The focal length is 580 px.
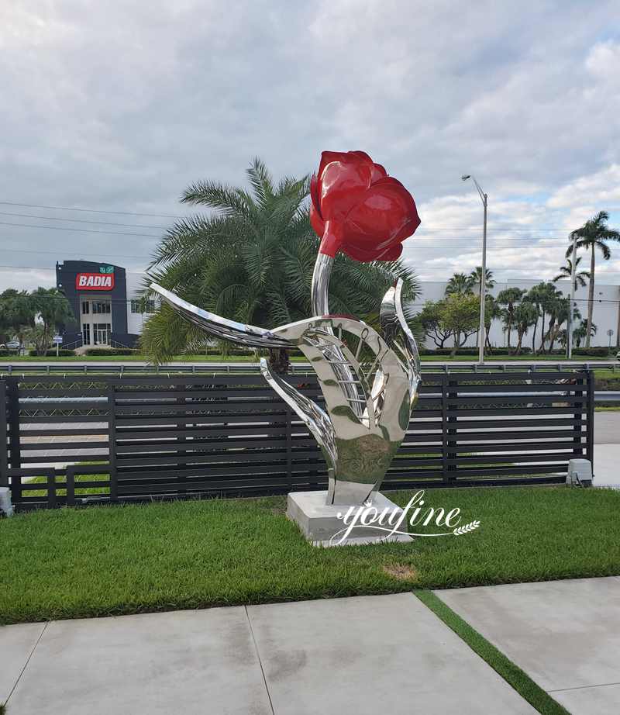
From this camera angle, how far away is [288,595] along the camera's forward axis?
13.0 ft

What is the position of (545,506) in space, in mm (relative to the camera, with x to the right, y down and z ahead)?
(2522, 1591, 6176)

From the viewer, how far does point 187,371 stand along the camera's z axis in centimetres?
2345

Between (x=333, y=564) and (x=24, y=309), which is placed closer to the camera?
(x=333, y=564)

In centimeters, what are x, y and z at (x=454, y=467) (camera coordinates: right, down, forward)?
(182, 138, 726)

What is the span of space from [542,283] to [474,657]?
2160 inches

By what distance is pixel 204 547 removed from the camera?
477cm

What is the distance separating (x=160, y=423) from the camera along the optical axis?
6527mm

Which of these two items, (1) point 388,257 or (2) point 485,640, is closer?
(2) point 485,640

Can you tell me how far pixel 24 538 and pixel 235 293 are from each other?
14.3 ft

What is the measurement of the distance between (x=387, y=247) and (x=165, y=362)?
5.22m

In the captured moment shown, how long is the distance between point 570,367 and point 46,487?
86.9 ft

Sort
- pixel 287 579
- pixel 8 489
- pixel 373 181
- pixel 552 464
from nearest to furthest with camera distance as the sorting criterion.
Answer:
pixel 287 579 → pixel 373 181 → pixel 8 489 → pixel 552 464

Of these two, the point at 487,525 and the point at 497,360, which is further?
the point at 497,360

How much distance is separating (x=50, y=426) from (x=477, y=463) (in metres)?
11.0

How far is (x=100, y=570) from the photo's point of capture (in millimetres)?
4297

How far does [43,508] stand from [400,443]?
12.6 ft

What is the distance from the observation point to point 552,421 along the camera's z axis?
24.6 feet

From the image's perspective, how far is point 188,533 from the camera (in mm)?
5160

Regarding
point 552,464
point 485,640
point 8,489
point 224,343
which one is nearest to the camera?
point 485,640

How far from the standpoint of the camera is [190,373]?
22438mm

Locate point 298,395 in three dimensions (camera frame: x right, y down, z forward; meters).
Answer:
(-0.11, 0.37, 5.55)

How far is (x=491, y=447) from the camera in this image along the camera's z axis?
24.0ft
